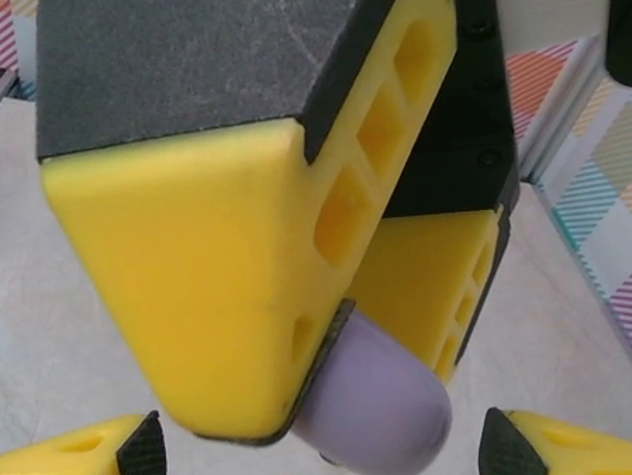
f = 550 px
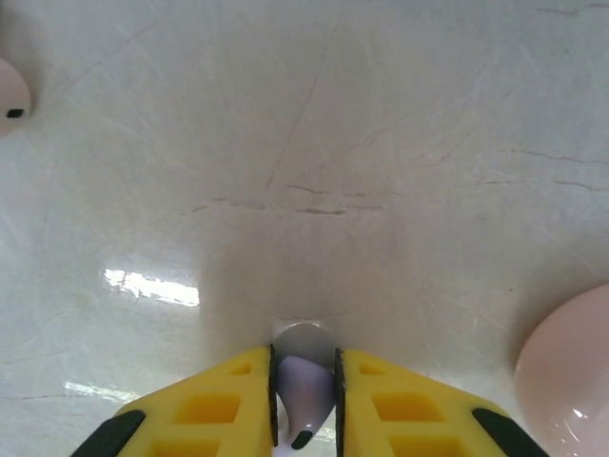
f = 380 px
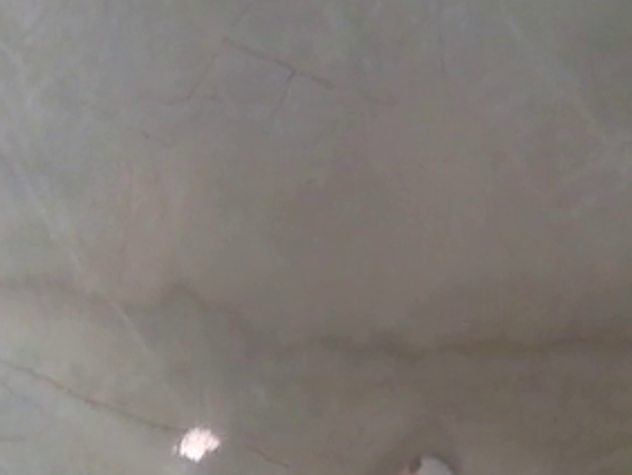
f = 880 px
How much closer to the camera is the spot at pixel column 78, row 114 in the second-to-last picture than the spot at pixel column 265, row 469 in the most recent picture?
1.2 inches
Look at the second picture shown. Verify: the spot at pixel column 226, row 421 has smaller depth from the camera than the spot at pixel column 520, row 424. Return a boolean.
true
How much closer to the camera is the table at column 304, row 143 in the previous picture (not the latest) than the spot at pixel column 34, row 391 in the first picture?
12.9 inches
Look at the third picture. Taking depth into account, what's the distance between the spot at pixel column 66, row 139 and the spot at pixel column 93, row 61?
0.4 inches
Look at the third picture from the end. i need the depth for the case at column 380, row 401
3.0 inches
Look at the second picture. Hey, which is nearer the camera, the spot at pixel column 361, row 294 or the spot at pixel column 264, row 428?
the spot at pixel column 264, row 428
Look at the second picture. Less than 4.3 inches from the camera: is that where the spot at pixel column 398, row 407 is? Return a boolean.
true
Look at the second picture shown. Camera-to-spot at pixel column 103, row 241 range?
3.2 inches
